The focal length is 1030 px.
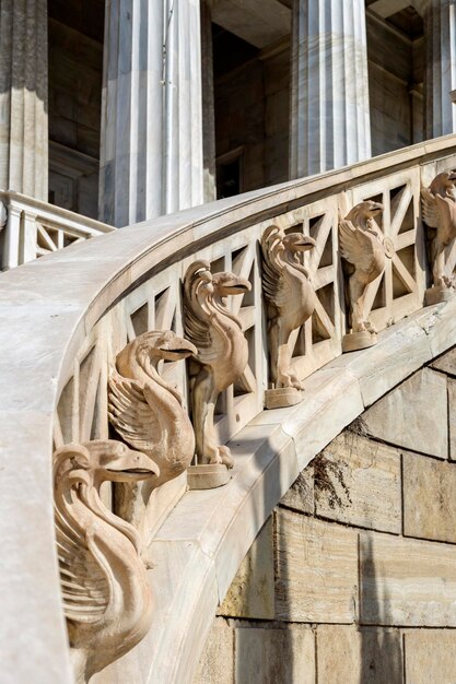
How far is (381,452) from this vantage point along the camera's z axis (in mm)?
5676

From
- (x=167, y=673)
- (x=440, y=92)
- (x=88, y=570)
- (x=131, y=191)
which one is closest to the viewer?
(x=88, y=570)

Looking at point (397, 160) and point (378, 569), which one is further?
point (397, 160)

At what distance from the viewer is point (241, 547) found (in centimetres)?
431

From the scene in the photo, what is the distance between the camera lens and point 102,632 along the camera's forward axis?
2633mm

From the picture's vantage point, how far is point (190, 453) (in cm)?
364

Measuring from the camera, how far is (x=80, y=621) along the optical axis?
260 cm

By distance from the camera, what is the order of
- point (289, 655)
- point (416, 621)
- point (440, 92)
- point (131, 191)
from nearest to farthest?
1. point (289, 655)
2. point (416, 621)
3. point (131, 191)
4. point (440, 92)

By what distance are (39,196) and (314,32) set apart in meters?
4.90

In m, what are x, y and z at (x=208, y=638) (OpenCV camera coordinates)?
(-0.08, 1.17, 4.07)

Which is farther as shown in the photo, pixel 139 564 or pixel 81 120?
pixel 81 120

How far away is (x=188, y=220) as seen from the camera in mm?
4641

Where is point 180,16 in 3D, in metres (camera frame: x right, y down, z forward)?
(-0.62, -4.29, 13.57)

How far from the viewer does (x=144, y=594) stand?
276cm

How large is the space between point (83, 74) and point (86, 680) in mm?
19641

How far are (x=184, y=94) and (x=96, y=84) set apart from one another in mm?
8624

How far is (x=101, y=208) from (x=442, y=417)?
763cm

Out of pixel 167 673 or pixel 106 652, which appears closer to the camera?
pixel 106 652

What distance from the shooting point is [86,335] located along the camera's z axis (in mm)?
3424

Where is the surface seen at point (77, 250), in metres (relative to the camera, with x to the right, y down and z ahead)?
(-0.61, -0.37, 4.17)

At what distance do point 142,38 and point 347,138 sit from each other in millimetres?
3423

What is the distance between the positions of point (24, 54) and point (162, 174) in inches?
185

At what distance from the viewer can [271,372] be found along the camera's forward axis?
5.30 m
